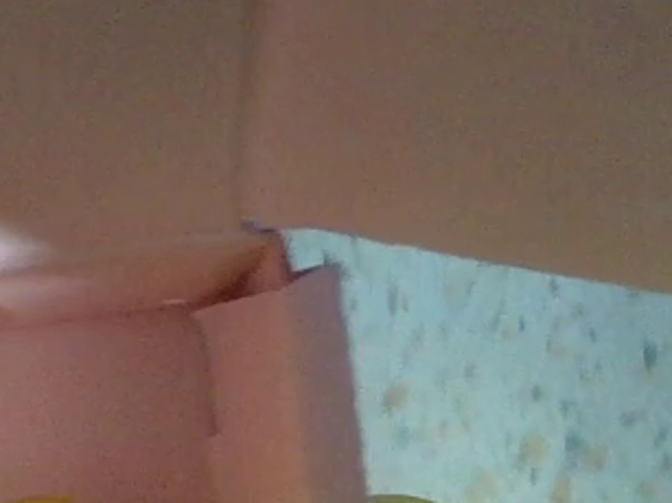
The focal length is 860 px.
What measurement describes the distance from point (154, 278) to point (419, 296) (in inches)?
1.46

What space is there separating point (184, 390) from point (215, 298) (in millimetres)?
12

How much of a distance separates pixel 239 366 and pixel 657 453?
6.5cm

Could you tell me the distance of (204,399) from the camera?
0.104 m

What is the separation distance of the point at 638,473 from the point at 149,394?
0.069 meters

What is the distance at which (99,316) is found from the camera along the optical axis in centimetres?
10.2

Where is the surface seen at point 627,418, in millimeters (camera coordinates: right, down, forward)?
(39, 23, 125)

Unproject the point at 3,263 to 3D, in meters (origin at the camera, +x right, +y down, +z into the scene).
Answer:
(-0.039, 0.001, 0.095)

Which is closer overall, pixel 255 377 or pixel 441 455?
pixel 255 377

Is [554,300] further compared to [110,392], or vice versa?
[554,300]

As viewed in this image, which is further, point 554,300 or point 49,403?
point 554,300

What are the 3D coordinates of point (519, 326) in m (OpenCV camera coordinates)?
(0.024, 0.010, 0.121)

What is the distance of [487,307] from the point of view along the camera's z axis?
0.393 feet

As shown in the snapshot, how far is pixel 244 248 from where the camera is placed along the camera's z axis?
97mm

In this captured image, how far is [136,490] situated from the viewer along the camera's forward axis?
0.102 meters

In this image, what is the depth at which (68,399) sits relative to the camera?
101 mm

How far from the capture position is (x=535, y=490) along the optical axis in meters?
0.122

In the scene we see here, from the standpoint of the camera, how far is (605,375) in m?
0.124

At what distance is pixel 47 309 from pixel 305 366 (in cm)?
3.7

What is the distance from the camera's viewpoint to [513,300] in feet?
0.396
